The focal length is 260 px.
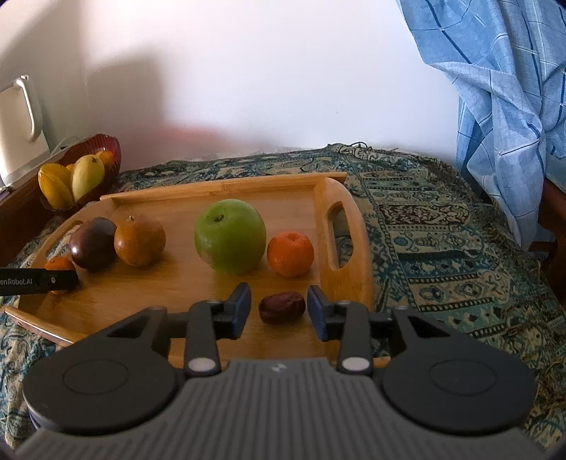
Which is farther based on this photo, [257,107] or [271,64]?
[257,107]

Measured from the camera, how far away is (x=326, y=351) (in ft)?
0.495

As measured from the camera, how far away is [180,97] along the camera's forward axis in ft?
1.804

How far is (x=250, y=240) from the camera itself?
19.4 cm

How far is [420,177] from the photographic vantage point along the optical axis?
36.6 centimetres

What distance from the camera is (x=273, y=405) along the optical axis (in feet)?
0.144

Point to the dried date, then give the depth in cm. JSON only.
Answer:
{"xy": [282, 307], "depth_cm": 16.6}

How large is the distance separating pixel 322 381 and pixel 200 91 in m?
0.630

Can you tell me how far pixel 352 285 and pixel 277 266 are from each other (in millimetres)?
61

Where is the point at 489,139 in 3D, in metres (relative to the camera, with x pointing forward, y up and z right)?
(0.385, 0.173, 0.421)

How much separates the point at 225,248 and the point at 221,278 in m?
0.041

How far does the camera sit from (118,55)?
18.94 inches

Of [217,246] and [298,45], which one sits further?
[298,45]

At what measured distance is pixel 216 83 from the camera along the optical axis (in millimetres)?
527

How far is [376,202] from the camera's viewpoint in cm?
31.1

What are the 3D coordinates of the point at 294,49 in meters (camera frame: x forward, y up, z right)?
(0.471, 0.375, 0.031)

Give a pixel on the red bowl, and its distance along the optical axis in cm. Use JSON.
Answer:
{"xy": [106, 145], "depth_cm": 47.9}

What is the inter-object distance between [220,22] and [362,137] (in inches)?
16.53

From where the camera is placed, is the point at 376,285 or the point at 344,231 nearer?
the point at 376,285
